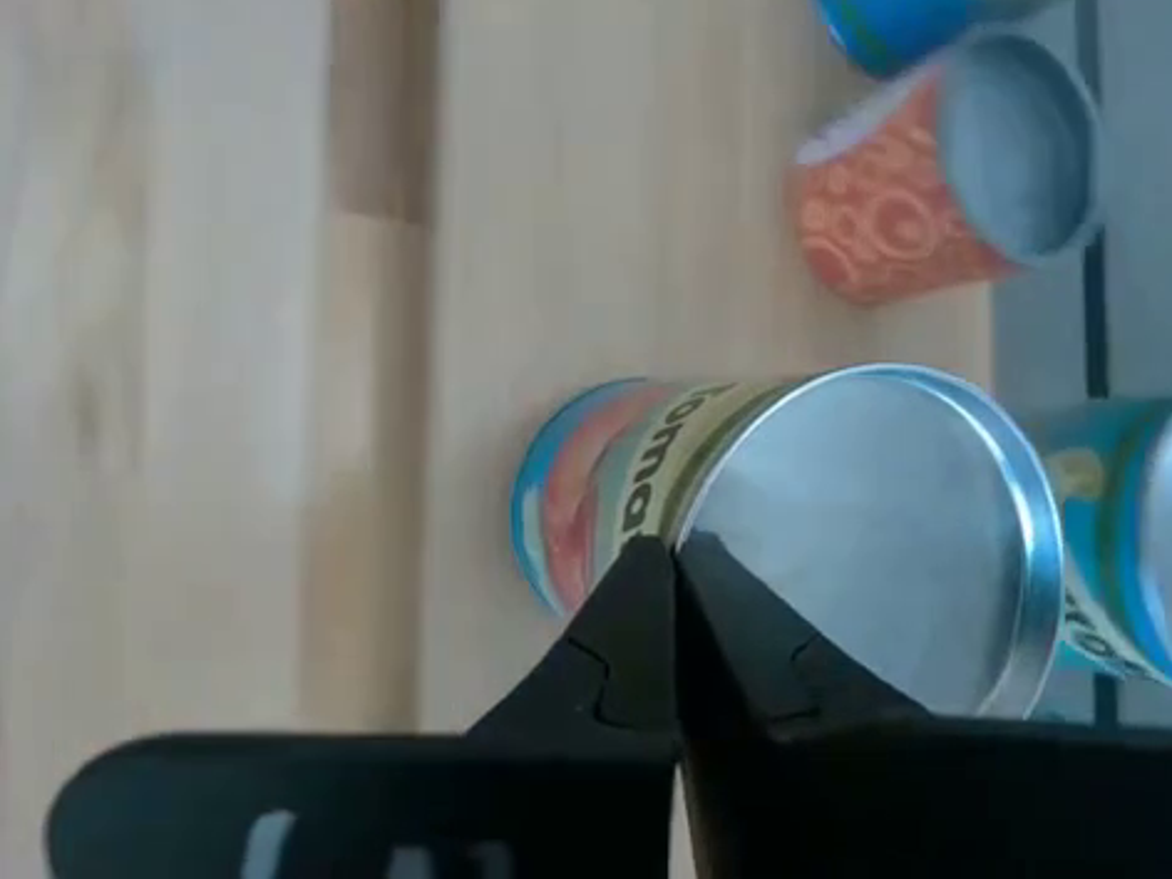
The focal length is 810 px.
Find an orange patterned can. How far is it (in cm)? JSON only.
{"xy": [947, 180], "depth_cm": 19.8}
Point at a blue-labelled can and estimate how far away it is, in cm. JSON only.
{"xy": [870, 31], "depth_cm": 24.5}
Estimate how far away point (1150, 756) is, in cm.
3.5
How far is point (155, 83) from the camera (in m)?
0.22
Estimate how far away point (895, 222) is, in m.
0.21
